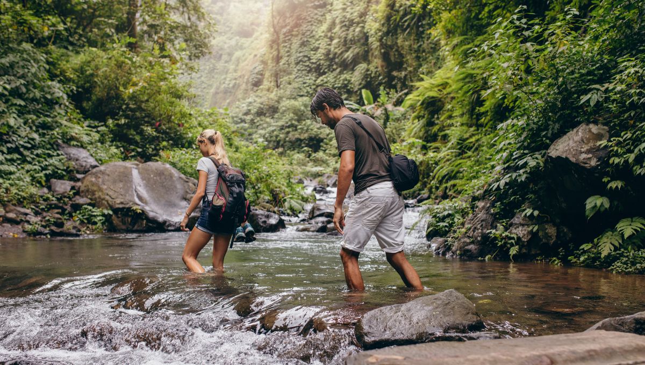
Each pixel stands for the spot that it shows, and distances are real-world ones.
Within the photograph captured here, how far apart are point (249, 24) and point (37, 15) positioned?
4715 centimetres

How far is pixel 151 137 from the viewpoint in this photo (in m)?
17.3

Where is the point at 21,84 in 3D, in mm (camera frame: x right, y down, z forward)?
(-8953, -2915, 12977)

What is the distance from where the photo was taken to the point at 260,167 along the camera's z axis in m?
15.3

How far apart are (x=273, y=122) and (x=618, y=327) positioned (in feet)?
99.7

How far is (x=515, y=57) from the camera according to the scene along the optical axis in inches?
277

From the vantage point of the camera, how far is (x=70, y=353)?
329 centimetres

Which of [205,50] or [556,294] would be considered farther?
[205,50]

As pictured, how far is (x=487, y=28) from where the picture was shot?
1009cm

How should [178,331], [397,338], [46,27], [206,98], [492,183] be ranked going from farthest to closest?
[206,98] > [46,27] > [492,183] > [178,331] > [397,338]

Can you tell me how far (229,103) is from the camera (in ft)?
152

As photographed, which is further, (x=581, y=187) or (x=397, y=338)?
(x=581, y=187)

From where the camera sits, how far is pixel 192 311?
3.99 metres

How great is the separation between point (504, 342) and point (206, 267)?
4.89 metres

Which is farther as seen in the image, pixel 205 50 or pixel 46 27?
pixel 205 50

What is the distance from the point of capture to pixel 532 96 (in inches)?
276

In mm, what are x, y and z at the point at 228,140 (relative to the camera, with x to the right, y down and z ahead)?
(-4283, -1891, 19828)

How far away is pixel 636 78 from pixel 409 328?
4.92 meters

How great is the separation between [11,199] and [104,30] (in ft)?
36.7

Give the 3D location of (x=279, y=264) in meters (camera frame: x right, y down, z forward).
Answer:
(-0.68, 1.30, 6.90)

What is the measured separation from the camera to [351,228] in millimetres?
4043

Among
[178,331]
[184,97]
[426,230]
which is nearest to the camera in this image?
[178,331]

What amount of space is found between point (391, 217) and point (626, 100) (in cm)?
391
